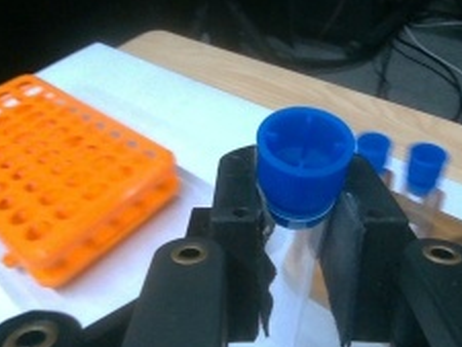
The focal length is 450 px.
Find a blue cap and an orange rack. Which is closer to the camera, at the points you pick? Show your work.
Blue cap: pixel (304, 136), depth ≈ 8.2 cm
Orange rack: pixel (62, 177), depth ≈ 32.8 cm
Depths: 8.2 < 32.8
Answer: blue cap
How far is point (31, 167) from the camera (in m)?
0.34
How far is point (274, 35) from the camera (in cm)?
164.3
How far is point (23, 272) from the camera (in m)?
0.33
